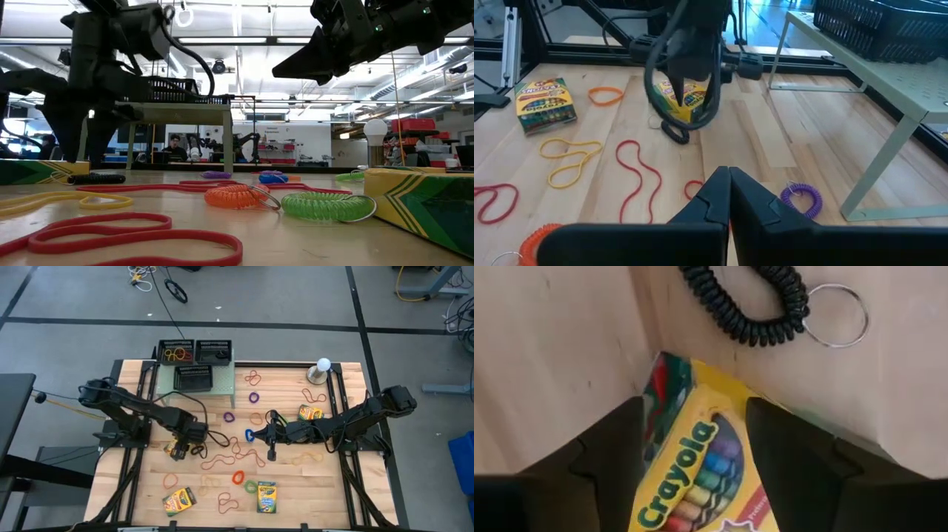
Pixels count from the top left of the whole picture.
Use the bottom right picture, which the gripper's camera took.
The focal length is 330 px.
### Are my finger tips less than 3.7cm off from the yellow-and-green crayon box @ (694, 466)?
yes

